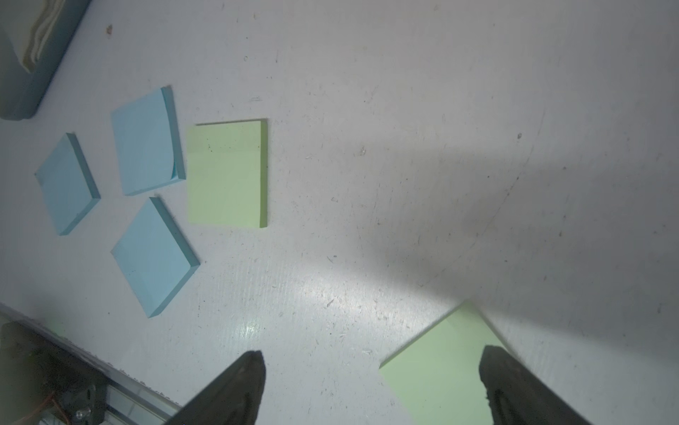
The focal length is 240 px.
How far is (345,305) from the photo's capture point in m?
0.173

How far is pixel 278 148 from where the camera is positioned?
182 millimetres

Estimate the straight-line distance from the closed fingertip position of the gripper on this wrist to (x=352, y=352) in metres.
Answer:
0.087

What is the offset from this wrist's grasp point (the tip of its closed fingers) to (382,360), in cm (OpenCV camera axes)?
(1.8, 4.0, 7.2)

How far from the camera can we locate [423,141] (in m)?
0.150

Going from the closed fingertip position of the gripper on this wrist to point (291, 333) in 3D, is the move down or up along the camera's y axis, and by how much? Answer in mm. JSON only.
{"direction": "down", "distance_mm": 32}

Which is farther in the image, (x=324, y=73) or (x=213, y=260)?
(x=213, y=260)

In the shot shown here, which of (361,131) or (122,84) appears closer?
(361,131)

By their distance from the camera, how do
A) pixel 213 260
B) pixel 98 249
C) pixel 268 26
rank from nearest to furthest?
pixel 268 26 < pixel 213 260 < pixel 98 249

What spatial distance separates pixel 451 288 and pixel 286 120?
160 mm

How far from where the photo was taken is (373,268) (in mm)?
165

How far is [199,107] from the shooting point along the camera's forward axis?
0.667ft

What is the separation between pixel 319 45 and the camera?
0.165 metres

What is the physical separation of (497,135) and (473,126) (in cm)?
1.4

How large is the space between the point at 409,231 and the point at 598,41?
0.135m

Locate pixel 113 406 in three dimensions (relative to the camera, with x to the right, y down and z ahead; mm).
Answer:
(-271, 190, 262)

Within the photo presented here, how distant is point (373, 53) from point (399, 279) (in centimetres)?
14.0

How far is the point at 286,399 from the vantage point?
0.631 ft

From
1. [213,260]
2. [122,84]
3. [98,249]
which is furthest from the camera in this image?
[98,249]

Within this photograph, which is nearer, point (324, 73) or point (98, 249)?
point (324, 73)

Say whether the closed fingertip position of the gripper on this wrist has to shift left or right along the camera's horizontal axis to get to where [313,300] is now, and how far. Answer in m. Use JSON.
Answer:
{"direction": "left", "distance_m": 0.033}

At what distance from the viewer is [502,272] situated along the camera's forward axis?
14.2 centimetres

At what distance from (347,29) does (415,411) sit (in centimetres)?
24.6

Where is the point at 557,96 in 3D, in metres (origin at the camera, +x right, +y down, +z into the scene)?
(0.109, -0.064, 0.129)

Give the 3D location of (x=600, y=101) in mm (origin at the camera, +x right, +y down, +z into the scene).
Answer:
(128, -59, 123)

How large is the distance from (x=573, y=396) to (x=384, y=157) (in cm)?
17.1

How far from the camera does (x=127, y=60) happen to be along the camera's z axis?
22.8 cm
